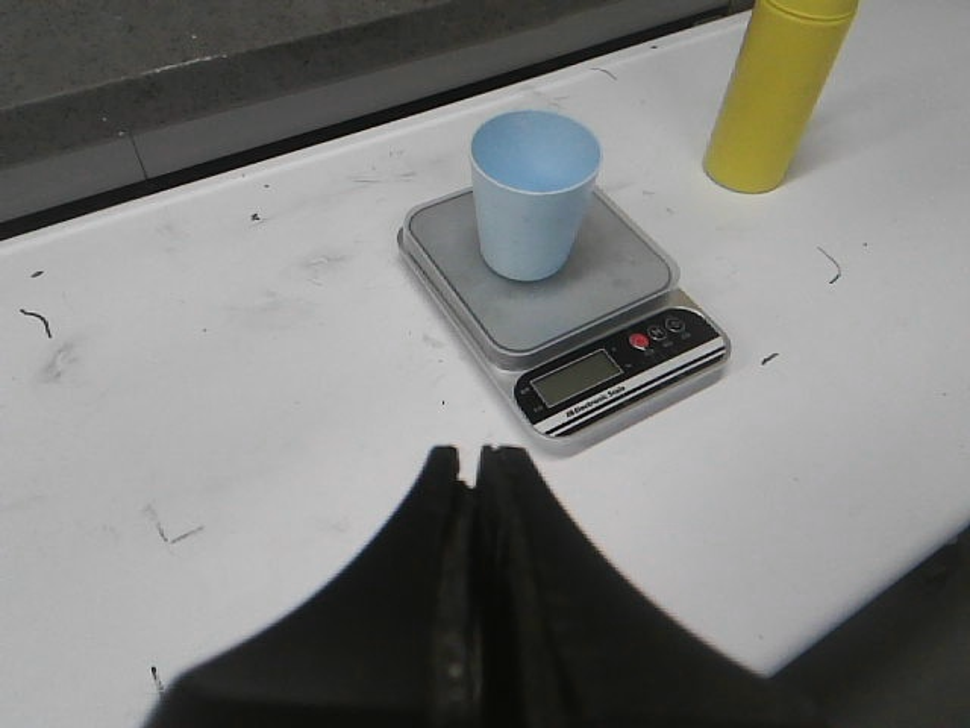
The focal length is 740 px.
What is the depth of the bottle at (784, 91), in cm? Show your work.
True span ~ 6.1 cm
Edge pixels: (734, 69), (814, 104)
Apparent span = sqrt((814 - 734)**2 + (104 - 69)**2) = 87 px
Depth = focal length * true span / apparent span = 740 * 6.1 / 87 = 51.9 cm
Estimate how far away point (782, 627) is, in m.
0.373
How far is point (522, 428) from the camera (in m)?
0.442
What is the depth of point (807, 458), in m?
0.437
